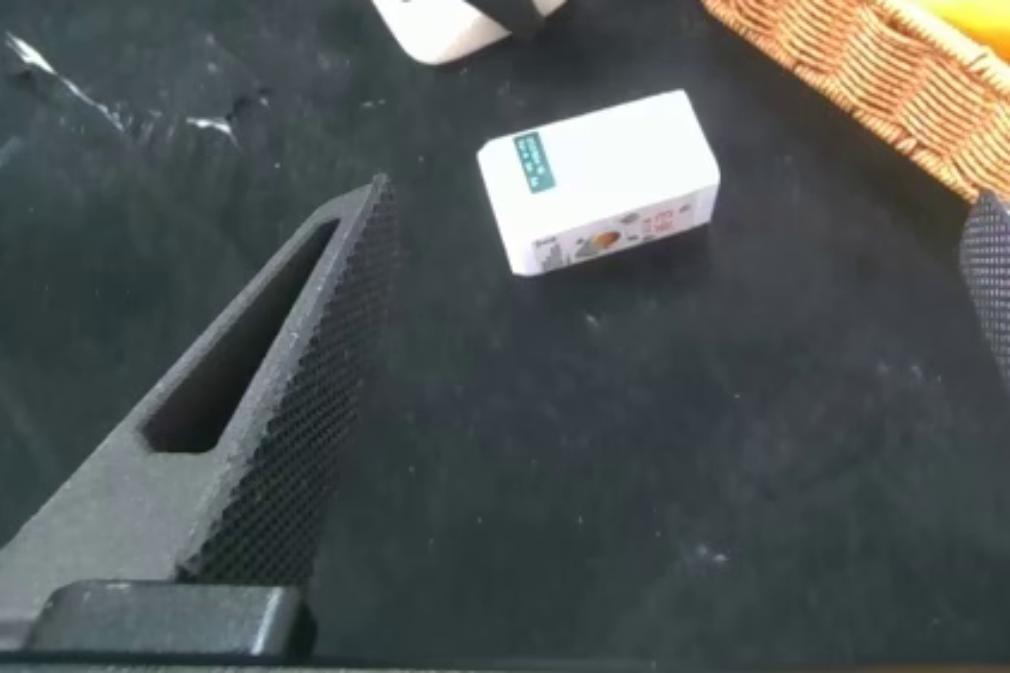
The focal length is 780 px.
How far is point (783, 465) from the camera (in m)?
0.28
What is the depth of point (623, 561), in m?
0.26
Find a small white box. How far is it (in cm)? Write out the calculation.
Location: (604, 178)
Edges: (495, 213), (709, 152)
Size in pixels = sqrt((709 - 495)^2 + (213 - 152)^2) = 223 px
Physical size ≈ 8.0 cm
Depth = focal length * physical size / size in pixels = 780 * 8.0 / 223 = 28.0 cm
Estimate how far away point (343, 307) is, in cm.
10.2
